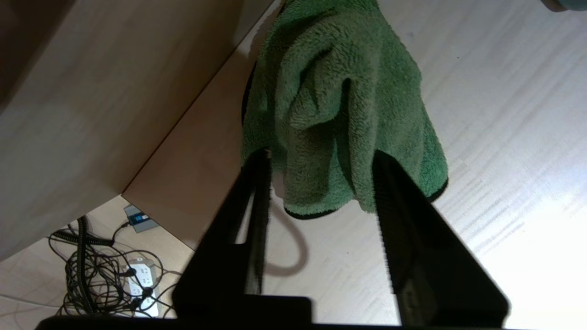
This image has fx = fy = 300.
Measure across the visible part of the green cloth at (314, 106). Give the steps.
True span ≈ 10.6 cm
Edge pixels: (247, 109), (423, 103)
Span in pixels = √((423 - 247)² + (109 - 103)²) = 176 px
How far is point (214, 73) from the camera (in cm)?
20.7
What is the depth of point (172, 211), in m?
0.238
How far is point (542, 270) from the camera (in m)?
0.261
